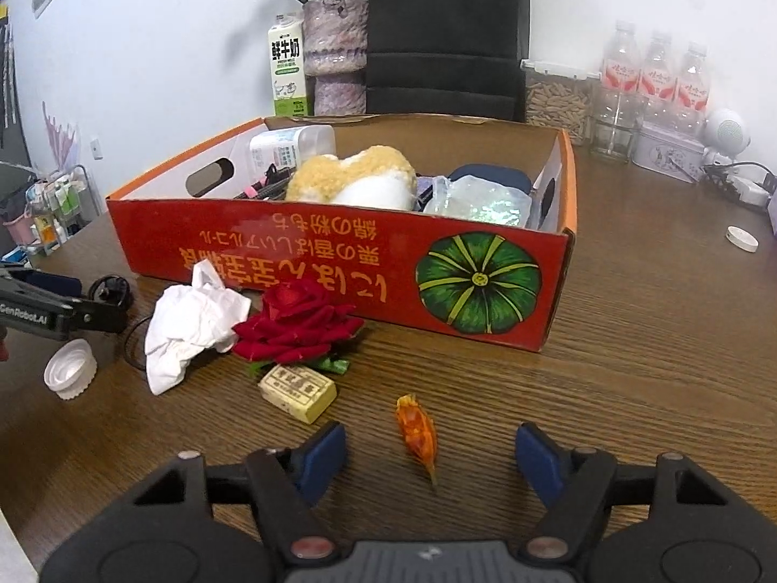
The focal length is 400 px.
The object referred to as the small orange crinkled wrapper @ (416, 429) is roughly 38 mm long.
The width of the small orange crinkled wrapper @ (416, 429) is 14 mm.
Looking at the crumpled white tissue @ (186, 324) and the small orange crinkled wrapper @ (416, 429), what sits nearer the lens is the small orange crinkled wrapper.
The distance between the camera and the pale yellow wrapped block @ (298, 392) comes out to 173 mm.
